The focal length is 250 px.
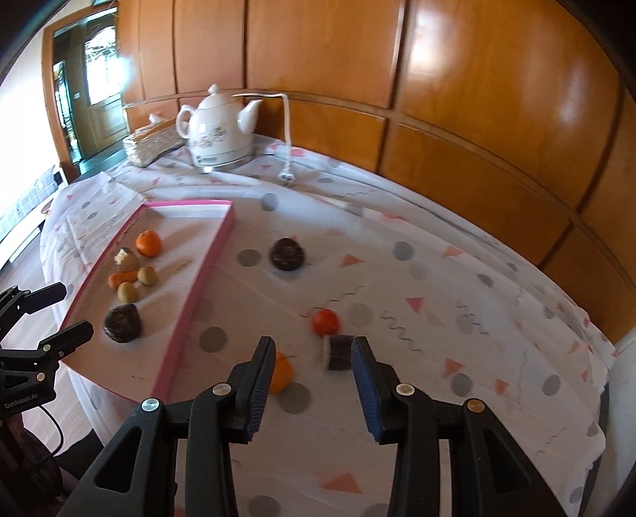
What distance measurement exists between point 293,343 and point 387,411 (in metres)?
0.185

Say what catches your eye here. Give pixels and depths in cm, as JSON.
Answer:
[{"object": "pink-rimmed tray", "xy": [222, 238], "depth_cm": 31.8}, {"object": "orange", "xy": [280, 375], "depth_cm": 19.9}, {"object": "small red fruit", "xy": [325, 321], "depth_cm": 24.6}]

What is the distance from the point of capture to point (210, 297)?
0.888ft

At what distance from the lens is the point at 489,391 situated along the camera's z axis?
21.5cm

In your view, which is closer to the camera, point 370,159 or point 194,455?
point 194,455

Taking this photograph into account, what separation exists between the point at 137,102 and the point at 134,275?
120.3 centimetres

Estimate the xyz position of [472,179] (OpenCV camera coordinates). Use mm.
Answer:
(279, -172, 336)

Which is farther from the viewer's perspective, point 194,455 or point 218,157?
point 218,157

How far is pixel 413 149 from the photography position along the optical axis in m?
0.371

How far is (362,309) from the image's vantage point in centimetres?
28.4

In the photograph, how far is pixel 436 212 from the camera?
1.300 feet

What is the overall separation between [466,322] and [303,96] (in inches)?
20.45

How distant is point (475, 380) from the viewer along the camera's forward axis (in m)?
0.227

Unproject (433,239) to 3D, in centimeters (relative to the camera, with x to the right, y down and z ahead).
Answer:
(17.8, -5.6, 32.6)

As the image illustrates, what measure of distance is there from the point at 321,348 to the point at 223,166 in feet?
1.455

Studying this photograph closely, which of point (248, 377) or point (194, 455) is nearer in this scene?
point (194, 455)

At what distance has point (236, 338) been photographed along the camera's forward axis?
244mm

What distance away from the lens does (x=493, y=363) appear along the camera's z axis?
239mm
